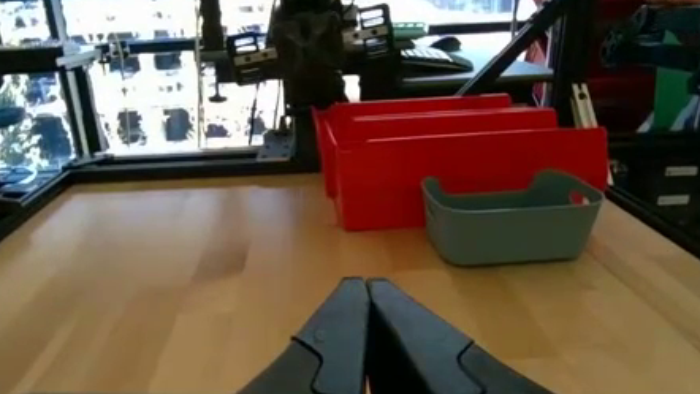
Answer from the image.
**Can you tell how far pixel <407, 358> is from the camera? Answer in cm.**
~7.0 cm

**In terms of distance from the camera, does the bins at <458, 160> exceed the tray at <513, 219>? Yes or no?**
Yes

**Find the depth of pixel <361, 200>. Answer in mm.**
~532 mm

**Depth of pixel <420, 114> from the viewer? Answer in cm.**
~63.8 cm

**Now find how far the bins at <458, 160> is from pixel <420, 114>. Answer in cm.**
~13.0 cm

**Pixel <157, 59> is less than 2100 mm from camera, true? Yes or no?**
No

